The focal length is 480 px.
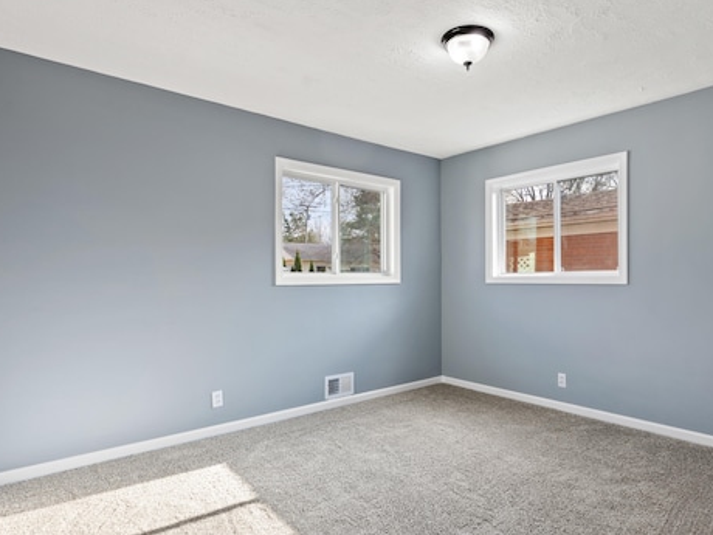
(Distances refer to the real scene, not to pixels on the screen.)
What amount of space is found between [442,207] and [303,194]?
1.69 m

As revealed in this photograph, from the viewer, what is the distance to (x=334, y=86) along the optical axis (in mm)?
3382

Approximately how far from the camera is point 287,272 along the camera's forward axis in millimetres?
4183

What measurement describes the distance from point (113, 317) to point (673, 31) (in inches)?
147

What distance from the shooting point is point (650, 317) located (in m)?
3.46

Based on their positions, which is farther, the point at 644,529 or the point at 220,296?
the point at 220,296

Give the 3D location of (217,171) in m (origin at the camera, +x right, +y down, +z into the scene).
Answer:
(-1.03, -0.72, 3.73)

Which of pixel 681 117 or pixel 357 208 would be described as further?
pixel 357 208

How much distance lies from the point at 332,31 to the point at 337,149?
1.83 meters

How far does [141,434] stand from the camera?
131 inches

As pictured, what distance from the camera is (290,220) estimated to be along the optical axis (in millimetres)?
4235

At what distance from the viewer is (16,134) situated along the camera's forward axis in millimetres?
2993

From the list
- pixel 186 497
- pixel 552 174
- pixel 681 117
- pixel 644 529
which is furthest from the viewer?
pixel 552 174

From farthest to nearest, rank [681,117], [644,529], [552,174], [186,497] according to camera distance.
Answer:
[552,174]
[681,117]
[186,497]
[644,529]

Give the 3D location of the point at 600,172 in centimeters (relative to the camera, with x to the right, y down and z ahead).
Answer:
(205, -79, 385)

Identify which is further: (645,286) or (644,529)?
(645,286)

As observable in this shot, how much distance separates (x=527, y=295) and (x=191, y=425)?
306cm

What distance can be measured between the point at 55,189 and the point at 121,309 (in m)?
0.82

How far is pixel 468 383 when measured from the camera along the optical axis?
4.91 m

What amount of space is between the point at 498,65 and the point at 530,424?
2680 millimetres

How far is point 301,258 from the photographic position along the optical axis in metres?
4.29

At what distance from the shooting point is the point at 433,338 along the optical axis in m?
5.17

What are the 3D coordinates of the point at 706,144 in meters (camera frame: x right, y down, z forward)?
(2.46, -0.86, 3.17)
